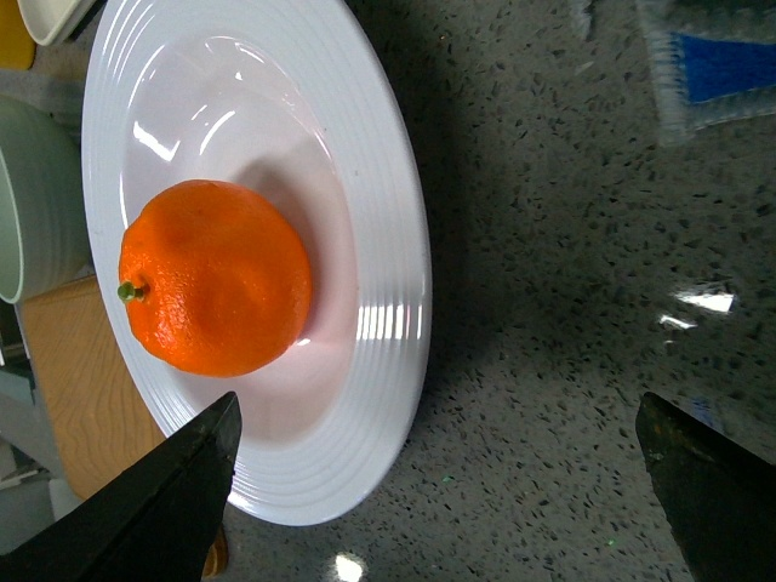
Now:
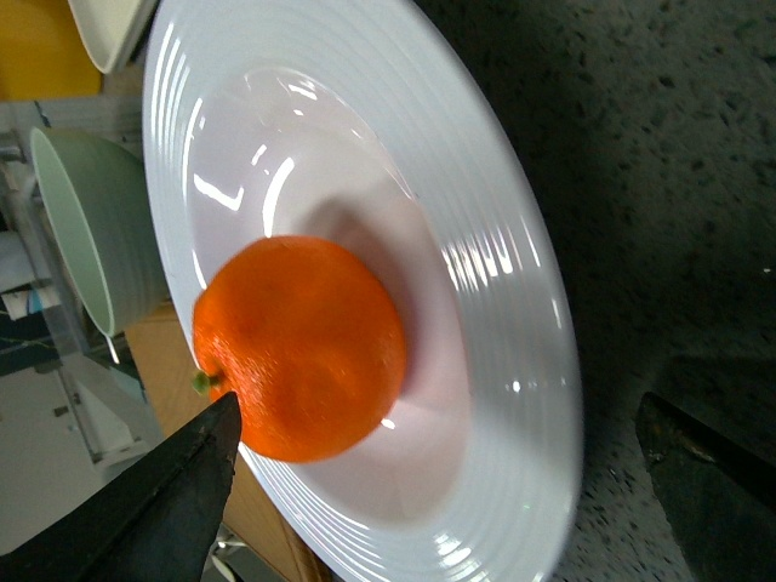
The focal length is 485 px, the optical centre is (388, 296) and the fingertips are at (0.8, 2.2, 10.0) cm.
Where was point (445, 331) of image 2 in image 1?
[345, 276]
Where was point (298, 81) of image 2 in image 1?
[245, 50]
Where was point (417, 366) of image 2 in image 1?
[319, 306]
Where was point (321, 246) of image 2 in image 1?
[246, 191]
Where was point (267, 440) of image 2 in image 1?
[184, 340]
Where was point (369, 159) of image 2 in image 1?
[296, 124]
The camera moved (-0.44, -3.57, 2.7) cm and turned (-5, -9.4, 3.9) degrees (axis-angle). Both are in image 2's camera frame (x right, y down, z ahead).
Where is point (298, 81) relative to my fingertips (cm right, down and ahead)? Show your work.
Same point in image 1: (245, 50)
Lens distortion: small
Corrected for the turn = (245, 50) rotated by (5, 9.4, -3.9) degrees = (306, 13)
Shift in y = 13 - 81 = -68 px
Pixels from centre = 13 - 296 = -283 px
Depth = (focal length × move down - pixels from centre × move ahead) / shift = (485 × (-3.57) - (-283) × 2.7) / (-68) = (-1731.45 - (-764.1)) / (-68) = -967.35 / (-68) = 14.2 cm
Right of the camera = (x - centre x) × depth / focal length = (298 - 388) × 14.2 / 485 = -2.6 cm
Down from the camera = (y - centre y) × depth / focal length = (81 - 296) × 14.2 / 485 = -6.3 cm
From the fingertips = (right, down, depth) - fingertips = (-2.6, -6.3, 14.2) - (0.8, 2.2, 10.0) = (-3.4, -8.5, 4.2) cm
Would the fingertips close on that exact spot? no
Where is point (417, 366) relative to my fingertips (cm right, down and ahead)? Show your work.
Same point in image 1: (319, 306)
Lens distortion: small
Corrected for the turn = (319, 306) rotated by (5, 9.4, -3.9) degrees = (398, 266)
Shift in y = 266 - 366 = -100 px
Pixels from centre = 266 - 296 = -30 px
Depth = (focal length × move down - pixels from centre × move ahead) / shift = (485 × (-3.57) - (-30) × 2.7) / (-100) = (-1731.45 - (-81)) / (-100) = -1650.45 / (-100) = 16.5 cm
Right of the camera = (x - centre x) × depth / focal length = (417 - 388) × 16.5 / 485 = 1.0 cm
Down from the camera = (y - centre y) × depth / focal length = (366 - 296) × 16.5 / 485 = 2.4 cm
From the fingertips = (right, down, depth) - fingertips = (1.0, 2.4, 16.5) - (0.8, 2.2, 10.0) = (0.2, 0.2, 6.5) cm
Would the fingertips close on that exact spot? no
